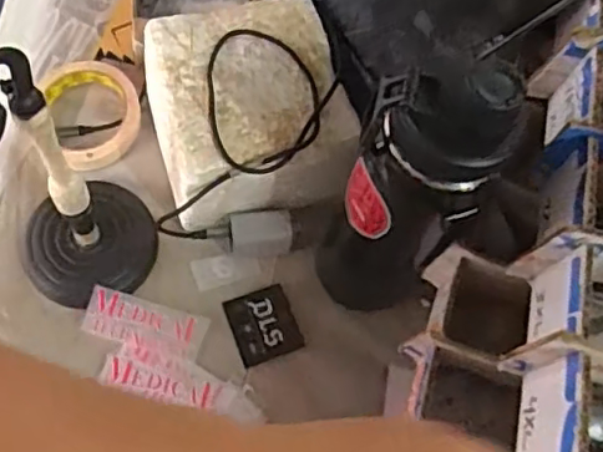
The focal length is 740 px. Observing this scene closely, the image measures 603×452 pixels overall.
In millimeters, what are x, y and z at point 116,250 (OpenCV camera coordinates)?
(-149, 20, 582)

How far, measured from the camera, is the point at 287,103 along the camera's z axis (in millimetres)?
539

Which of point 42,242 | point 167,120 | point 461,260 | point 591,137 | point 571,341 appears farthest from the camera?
point 42,242

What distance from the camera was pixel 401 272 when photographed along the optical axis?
548 mm

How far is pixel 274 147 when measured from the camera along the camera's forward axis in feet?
1.713

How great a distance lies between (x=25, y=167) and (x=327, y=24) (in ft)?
0.946

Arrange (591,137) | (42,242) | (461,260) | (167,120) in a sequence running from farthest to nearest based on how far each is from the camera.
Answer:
(42,242) → (167,120) → (461,260) → (591,137)

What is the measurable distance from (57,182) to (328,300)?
0.241 meters

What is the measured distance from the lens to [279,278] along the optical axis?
0.605m

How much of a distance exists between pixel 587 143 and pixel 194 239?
0.313 metres

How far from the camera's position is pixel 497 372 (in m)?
0.428

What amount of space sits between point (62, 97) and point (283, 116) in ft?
0.786

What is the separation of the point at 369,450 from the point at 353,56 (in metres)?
0.403

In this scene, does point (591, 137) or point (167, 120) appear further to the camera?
point (167, 120)

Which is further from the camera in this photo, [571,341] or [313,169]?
[313,169]

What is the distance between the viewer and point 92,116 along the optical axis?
0.644 metres

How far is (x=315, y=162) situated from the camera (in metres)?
0.560

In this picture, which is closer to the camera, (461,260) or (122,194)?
(461,260)

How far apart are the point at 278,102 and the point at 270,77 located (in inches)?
0.95

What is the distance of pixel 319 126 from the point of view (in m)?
0.525

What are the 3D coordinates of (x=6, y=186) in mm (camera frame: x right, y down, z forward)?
(-253, -34, 613)

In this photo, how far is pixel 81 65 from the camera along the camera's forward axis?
25.32 inches

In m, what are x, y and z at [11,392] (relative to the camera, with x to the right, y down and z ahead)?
(-0.107, 0.062, 0.266)
